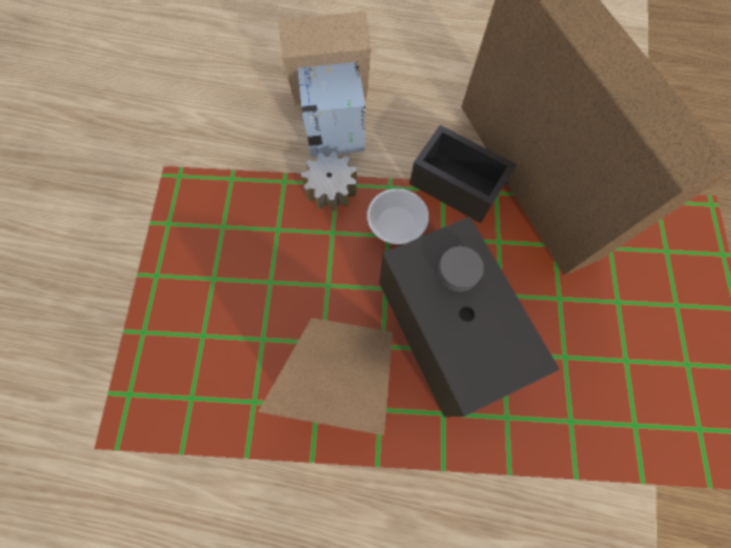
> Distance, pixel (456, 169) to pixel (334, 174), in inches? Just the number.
4.7
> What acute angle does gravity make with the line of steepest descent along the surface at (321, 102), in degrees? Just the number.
89
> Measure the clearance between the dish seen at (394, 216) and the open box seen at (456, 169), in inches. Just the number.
0.7
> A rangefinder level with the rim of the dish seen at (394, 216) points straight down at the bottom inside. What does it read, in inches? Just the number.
0.7
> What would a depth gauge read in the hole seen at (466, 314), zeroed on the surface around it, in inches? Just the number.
0.4
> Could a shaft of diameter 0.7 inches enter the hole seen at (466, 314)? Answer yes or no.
no
